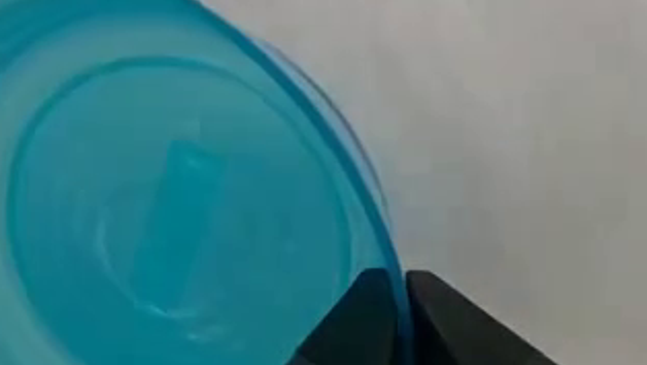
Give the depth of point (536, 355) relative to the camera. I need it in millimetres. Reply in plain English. Depth: 75mm.
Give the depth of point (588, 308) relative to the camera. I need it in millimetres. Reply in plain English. Depth: 153mm.
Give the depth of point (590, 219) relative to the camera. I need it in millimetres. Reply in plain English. Depth: 156mm.
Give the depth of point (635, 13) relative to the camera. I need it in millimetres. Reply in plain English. Depth: 159mm.
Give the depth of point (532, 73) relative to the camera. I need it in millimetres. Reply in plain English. Depth: 162mm.
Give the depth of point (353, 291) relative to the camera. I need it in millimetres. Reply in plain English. Depth: 98mm.
